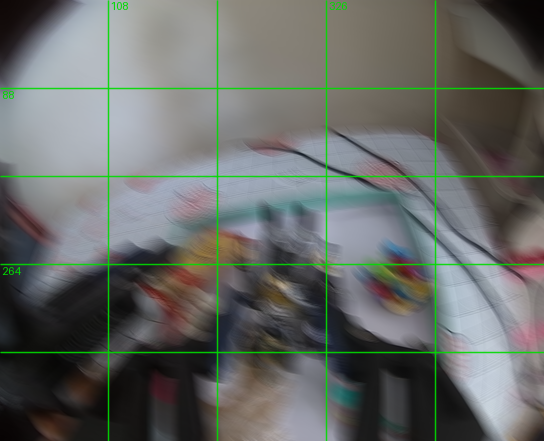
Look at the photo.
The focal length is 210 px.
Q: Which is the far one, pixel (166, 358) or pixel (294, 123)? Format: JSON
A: {"value": "pixel (294, 123)"}
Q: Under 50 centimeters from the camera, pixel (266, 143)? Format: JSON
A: {"value": true}
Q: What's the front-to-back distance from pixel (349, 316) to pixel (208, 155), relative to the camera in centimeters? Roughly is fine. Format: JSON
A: {"value_cm": 31}
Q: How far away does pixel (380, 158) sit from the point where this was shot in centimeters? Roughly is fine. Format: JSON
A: {"value_cm": 22}
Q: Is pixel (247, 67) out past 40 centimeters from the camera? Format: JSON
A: {"value": false}
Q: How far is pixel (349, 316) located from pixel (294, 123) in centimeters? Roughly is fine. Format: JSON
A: {"value_cm": 34}
